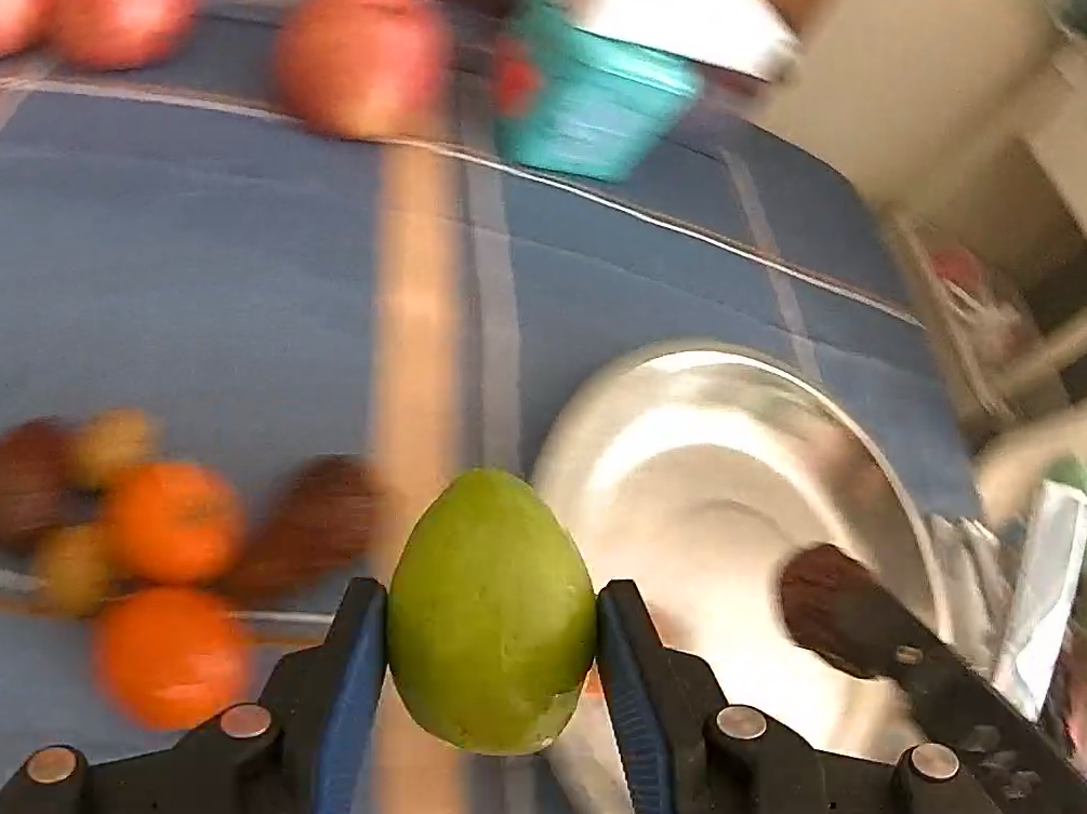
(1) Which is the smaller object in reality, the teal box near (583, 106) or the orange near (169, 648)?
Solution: The orange.
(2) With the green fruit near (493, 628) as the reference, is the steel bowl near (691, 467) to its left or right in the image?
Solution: Right.
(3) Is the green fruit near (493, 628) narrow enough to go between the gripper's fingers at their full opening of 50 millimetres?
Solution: Yes.
